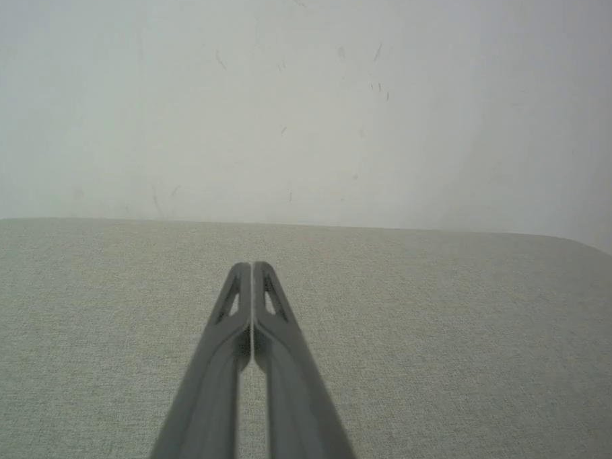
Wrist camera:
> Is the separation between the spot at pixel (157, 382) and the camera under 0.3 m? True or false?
true
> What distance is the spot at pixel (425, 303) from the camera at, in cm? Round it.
35
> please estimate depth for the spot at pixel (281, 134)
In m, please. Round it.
0.61
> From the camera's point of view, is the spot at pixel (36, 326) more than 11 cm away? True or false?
true
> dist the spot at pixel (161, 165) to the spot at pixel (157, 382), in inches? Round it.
18
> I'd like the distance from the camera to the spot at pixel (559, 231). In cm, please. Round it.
83
